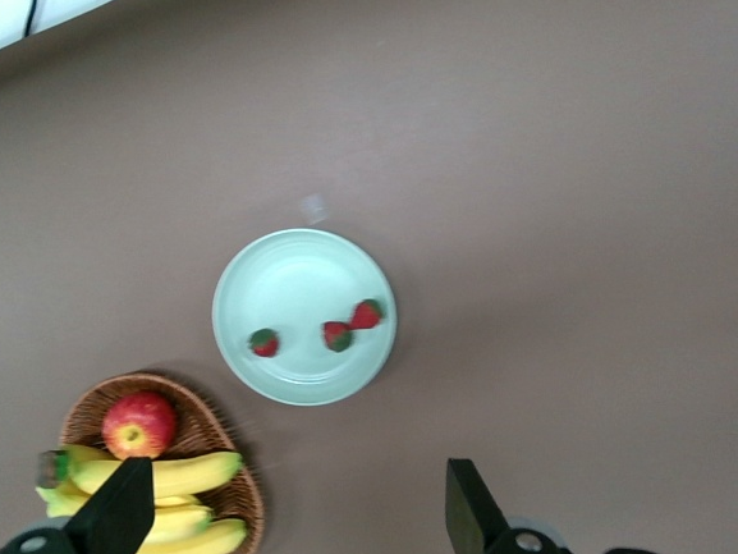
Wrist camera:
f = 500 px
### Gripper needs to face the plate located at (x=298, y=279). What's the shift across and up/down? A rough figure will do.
That's 3cm to the left and 3cm up.

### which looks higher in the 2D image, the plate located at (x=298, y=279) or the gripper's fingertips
In the 2D image, the plate located at (x=298, y=279) appears higher than the gripper's fingertips.

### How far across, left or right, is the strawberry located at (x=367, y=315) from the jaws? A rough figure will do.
Estimate: 5cm to the right.

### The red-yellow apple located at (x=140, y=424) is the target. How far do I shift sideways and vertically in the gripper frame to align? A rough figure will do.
Move the gripper 20cm to the left and 12cm down.

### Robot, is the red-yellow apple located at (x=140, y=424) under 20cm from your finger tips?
No.

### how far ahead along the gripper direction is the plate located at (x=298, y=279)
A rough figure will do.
Estimated 40cm.

